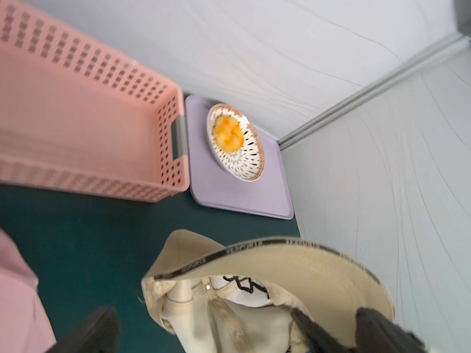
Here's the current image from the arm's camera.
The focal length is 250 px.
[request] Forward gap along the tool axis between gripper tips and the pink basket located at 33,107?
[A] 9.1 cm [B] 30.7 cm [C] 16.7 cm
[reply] [B]
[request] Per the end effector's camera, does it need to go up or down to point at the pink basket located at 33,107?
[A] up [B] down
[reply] [A]
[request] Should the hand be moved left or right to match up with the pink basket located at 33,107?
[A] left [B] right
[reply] [A]
